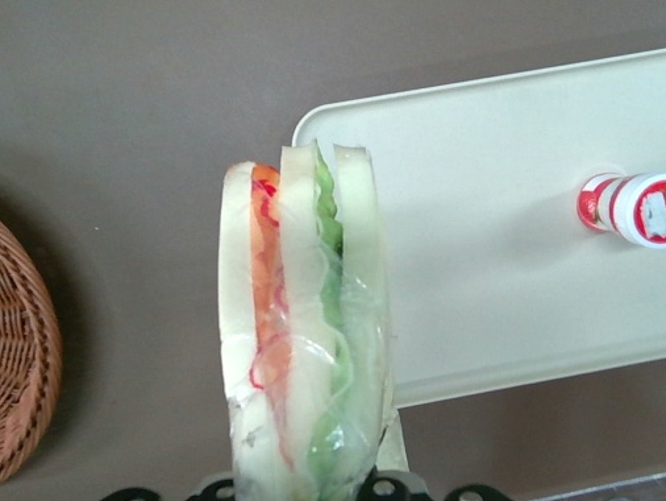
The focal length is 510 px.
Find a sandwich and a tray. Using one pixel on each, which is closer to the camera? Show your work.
Sandwich: pixel (303, 344), depth ~ 12.0 cm
Tray: pixel (494, 226), depth ~ 43.1 cm
Depths: 12.0 < 43.1
Closer to the camera: sandwich
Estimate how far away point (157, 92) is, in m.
0.402
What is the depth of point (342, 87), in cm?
40.7
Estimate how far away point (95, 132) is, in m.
0.405
